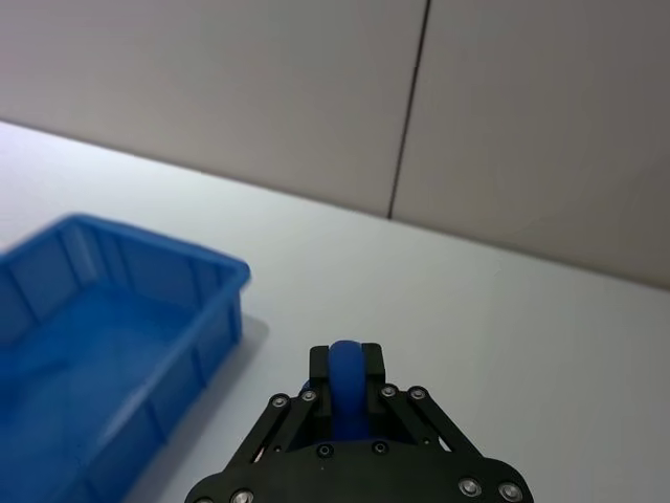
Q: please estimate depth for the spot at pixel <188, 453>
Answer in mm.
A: 272mm
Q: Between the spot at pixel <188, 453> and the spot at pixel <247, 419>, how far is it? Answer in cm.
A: 4.3cm
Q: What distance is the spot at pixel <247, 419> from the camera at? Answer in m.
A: 0.294m
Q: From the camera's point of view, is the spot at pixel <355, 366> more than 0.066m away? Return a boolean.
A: true
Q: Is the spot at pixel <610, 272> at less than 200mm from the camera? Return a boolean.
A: false
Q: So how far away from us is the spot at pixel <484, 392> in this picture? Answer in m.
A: 0.327m
